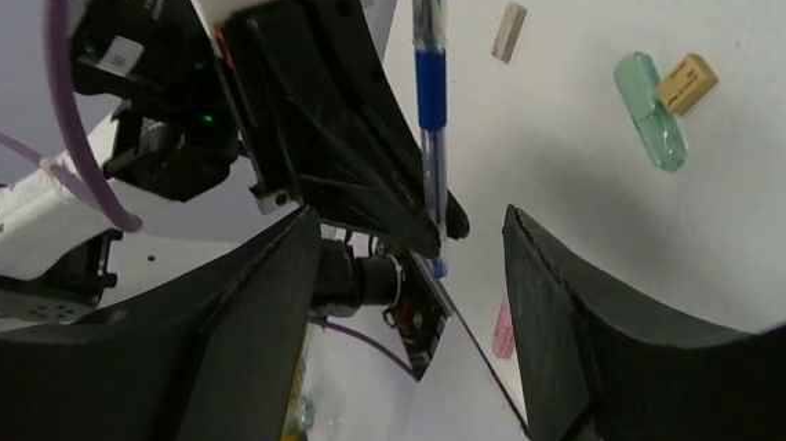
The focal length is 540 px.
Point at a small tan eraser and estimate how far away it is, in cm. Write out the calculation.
Pixel: (692, 79)
Edge pixels: (664, 104), (706, 64)
Size in pixels = sqrt((706 - 664)^2 + (104 - 64)^2) = 58 px
Physical size: about 3.3 cm
Depth = focal length * physical size / size in pixels = 540 * 3.3 / 58 = 30.7 cm
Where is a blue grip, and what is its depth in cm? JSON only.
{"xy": [429, 62], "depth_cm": 17.3}
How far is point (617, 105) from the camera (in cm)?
39.4
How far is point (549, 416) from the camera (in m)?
0.092
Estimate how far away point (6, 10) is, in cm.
67.7
